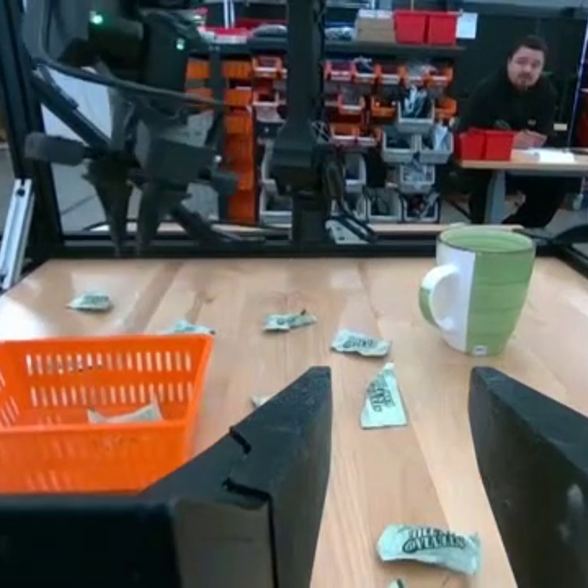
Reading the photo right to left like a line of Arabic text, do you come to the cup before or after the photo's centre? -> Before
With the camera turning rightward, would whatever is at the centre of the current view leave the shot earlier or later than the cup? -> Earlier
